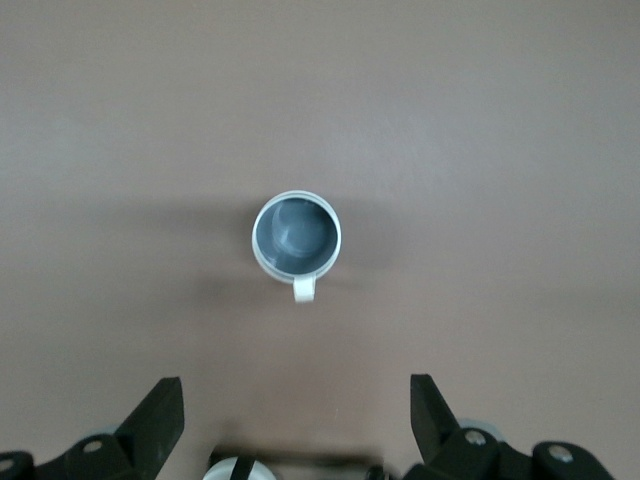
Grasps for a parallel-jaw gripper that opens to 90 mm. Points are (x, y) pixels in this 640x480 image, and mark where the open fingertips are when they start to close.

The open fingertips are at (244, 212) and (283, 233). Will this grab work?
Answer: Yes

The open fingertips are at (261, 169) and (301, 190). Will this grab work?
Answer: No

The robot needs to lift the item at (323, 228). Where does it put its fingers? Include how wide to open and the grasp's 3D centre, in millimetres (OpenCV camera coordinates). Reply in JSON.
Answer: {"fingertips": [[247, 241], [318, 291]], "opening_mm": 90, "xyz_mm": [-40, 26, 403]}

